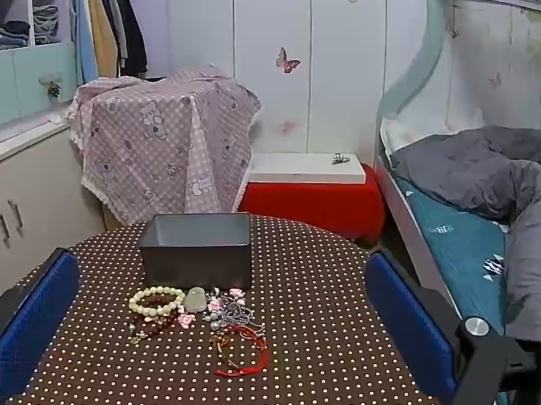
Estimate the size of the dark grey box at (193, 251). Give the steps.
Real span ≈ 13.9 cm
Opposite edges: (141, 251), (251, 251)
Span in pixels = 251 - 141 = 110 px
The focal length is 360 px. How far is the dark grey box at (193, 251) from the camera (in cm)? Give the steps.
Distance = focal length × real span / span in pixels = 360 × 13.9 / 110 = 45.5 cm
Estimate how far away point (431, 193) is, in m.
1.204
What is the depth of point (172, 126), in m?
1.199
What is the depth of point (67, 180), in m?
1.200
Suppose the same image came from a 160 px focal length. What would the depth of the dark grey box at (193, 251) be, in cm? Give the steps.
Distance = focal length × real span / span in pixels = 160 × 13.9 / 110 = 20.2 cm
